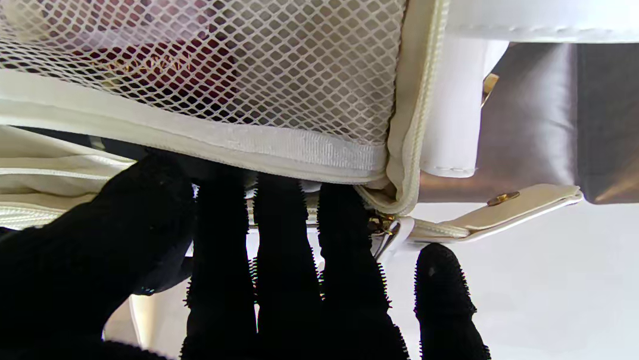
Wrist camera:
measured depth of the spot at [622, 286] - 341 mm.
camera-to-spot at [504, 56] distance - 408 mm.
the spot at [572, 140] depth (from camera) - 366 mm.
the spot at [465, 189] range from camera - 426 mm.
